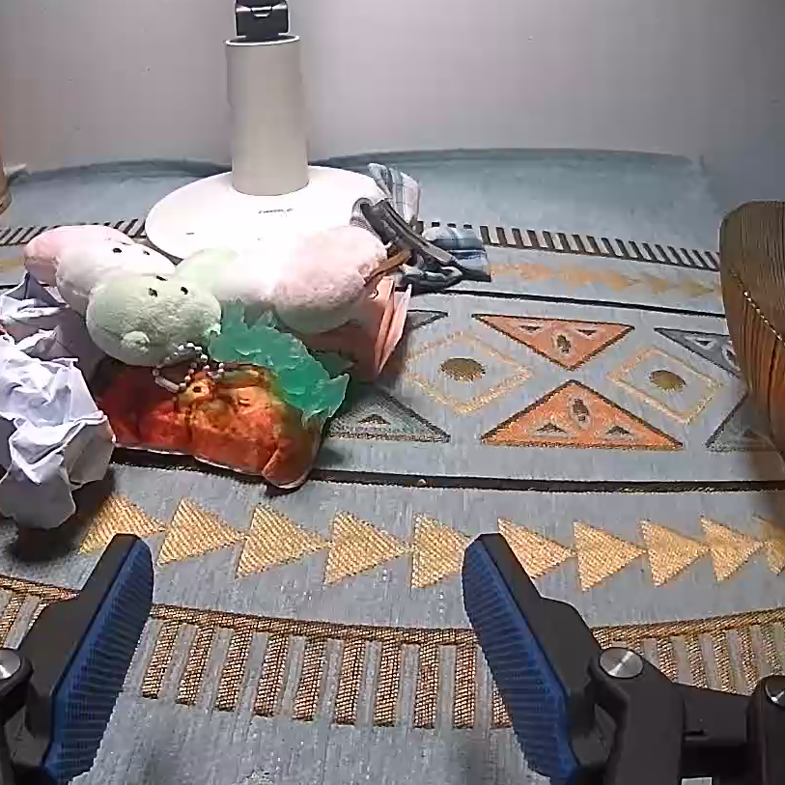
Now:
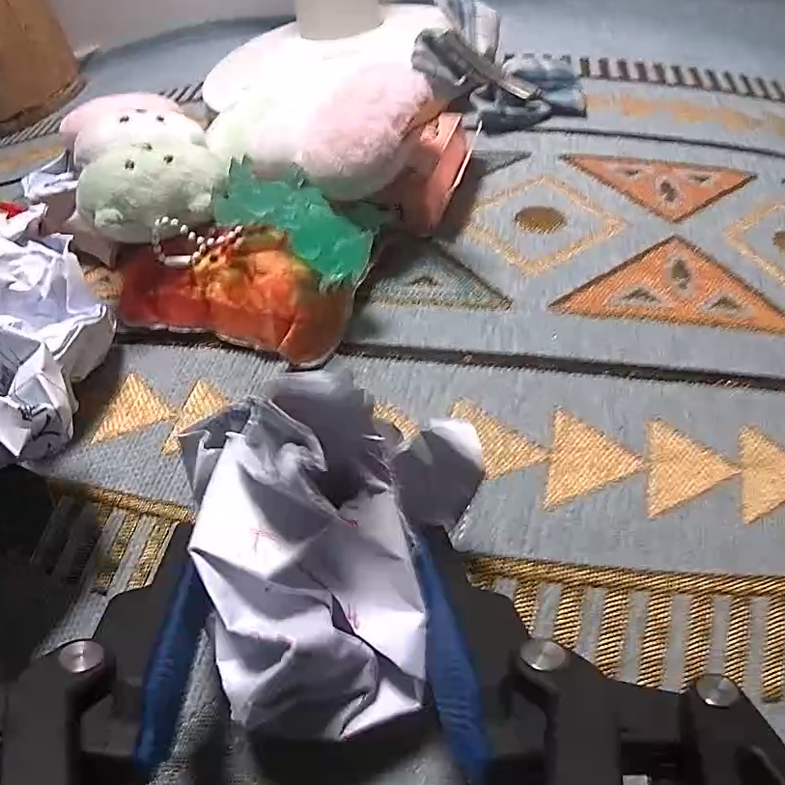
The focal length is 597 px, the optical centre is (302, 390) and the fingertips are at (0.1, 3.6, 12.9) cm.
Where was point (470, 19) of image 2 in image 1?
[397, 189]
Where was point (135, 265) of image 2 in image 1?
[118, 389]
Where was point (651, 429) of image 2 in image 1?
[574, 527]
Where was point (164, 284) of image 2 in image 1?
[148, 409]
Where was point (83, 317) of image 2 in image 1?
[83, 423]
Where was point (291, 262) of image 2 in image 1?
[270, 398]
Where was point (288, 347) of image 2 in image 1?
[271, 471]
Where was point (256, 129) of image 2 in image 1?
[228, 272]
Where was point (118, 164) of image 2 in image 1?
[141, 291]
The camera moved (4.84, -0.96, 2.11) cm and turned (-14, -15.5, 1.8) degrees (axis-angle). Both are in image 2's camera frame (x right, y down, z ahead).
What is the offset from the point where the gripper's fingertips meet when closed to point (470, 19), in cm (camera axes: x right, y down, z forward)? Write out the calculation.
Same point in image 1: (397, 189)
Lens distortion: too large to triangulate
Depth by eye ≈ 23.6 cm
Right of the camera ≈ 8.0 cm
Down from the camera ≈ -17.7 cm
From the fingertips = (right, down, depth) − fingertips = (8.0, -17.7, 23.6) − (0.1, 3.6, 12.9) = (7.9, -21.3, 10.7) cm
Between the fingers? no
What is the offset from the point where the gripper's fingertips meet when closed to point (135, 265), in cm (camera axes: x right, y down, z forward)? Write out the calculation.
Same point in image 1: (118, 389)
Lens distortion: small
With the camera's turn undone = (118, 389) rotated by (14, 15.5, -1.8) degrees = (281, 246)
Parallax in x = 281 − 135 = 146 px
Pixels from centre = 281 − 302 = -21 px
Depth = (focal length × move right − pixels from centre × move ahead) / parallax = (597 × 4.84 − (-21) × 2.11) / 146 = (2889.48 − (-44.31)) / 146 = 2933.79 / 146 = 20.1 cm
Right of the camera ≈ -5.9 cm
Down from the camera ≈ -4.4 cm
From the fingertips = (right, down, depth) − fingertips = (-5.9, -4.4, 20.1) − (0.1, 3.6, 12.9) = (-6.0, -8.0, 7.2) cm
Between the fingers? no
